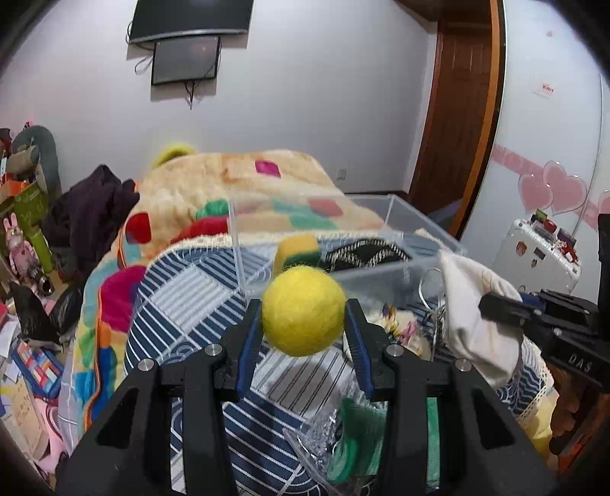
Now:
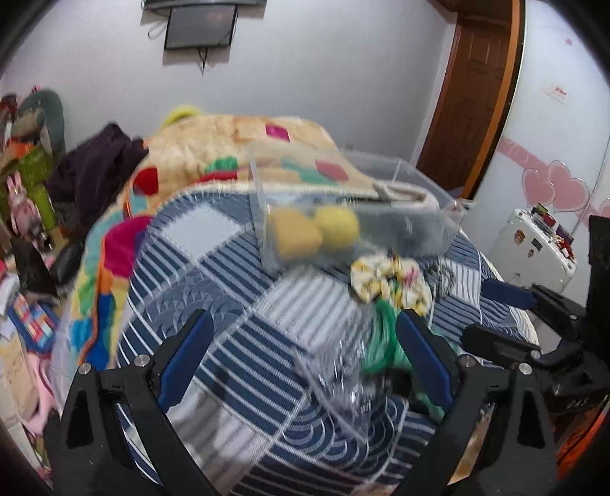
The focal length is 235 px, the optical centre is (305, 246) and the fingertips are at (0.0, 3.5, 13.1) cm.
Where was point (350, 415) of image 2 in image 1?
[344, 487]
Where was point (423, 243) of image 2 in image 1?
[421, 288]
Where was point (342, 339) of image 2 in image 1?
[334, 414]
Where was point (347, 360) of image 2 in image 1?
[338, 435]
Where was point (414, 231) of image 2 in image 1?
[411, 278]
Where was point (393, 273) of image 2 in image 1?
[389, 331]
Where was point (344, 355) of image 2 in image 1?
[336, 430]
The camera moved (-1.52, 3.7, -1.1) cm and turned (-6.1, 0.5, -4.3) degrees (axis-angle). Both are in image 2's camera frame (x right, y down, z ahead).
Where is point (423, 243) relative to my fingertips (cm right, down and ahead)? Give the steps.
In image 1: (421, 288)
Lens distortion: too large to triangulate
Estimated depth ~ 25.9 cm
Right of the camera ~ 14.3 cm
Down from the camera ~ -0.4 cm
From the fingertips = (right, down, depth) - fingertips = (14.3, -0.4, 25.9) - (0.0, 3.5, 13.1) = (14.3, -3.9, 12.8) cm
Would closing now pinch that exact spot? no
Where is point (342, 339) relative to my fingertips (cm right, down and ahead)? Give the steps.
In image 1: (334, 414)
Lens distortion: too large to triangulate
Estimated depth ~ 15.4 cm
Right of the camera ~ 2.6 cm
Down from the camera ~ 6.5 cm
From the fingertips = (right, down, depth) - fingertips = (2.6, 6.5, 15.4) - (0.0, 3.5, 13.1) = (2.6, 3.0, 2.3) cm
Would closing now pinch that exact spot? no
